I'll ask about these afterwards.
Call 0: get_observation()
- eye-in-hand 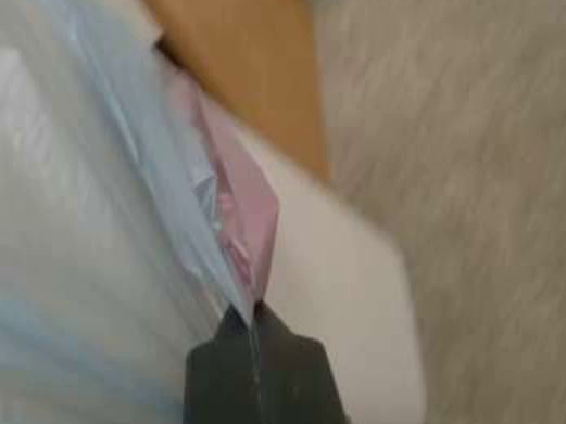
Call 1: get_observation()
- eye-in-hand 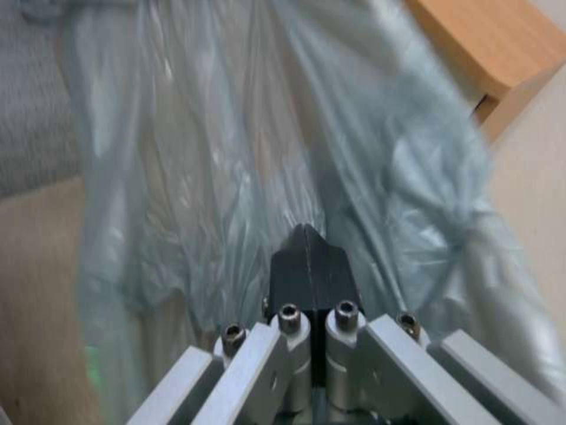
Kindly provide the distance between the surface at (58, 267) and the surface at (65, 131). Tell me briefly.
About 23.2 cm.
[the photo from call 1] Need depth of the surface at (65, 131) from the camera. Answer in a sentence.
I'd say 58.2 cm.
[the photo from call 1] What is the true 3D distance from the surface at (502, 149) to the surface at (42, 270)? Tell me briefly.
Straight line: 86.3 cm.
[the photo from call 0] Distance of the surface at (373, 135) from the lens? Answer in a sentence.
I'd say 63.6 cm.
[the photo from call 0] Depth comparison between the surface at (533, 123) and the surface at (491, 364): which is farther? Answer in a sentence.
The farther one is the surface at (533, 123).
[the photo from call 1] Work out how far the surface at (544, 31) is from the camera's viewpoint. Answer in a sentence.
The depth is 41.6 cm.
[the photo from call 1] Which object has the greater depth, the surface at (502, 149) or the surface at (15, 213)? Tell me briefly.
Farther: the surface at (502, 149)
